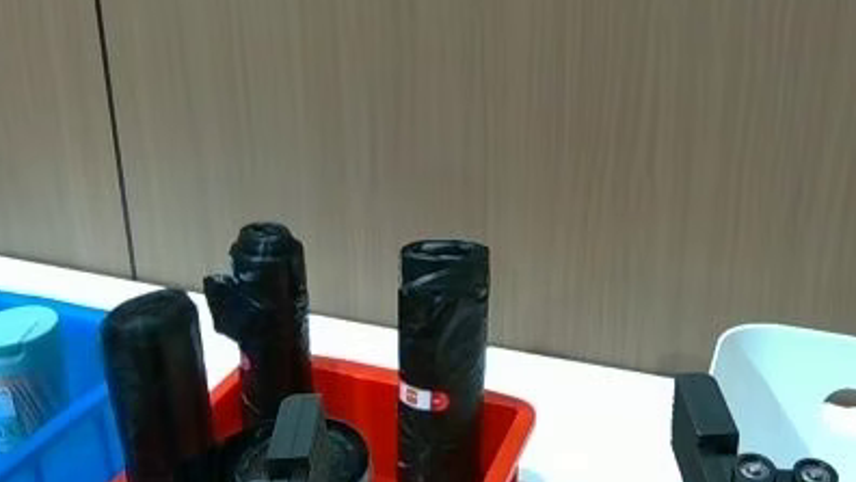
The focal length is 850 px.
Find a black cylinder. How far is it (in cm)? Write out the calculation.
Pixel: (444, 295)
Edges: (400, 395), (480, 395)
Apparent size = 480 - 400 = 80 px
Actual size ≈ 4.1 cm
Distance from the camera = focal length * actual size / apparent size = 850 * 4.1 / 80 = 43.6 cm
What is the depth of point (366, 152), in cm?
64.0
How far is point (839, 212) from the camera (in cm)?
54.4
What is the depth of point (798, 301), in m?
0.570
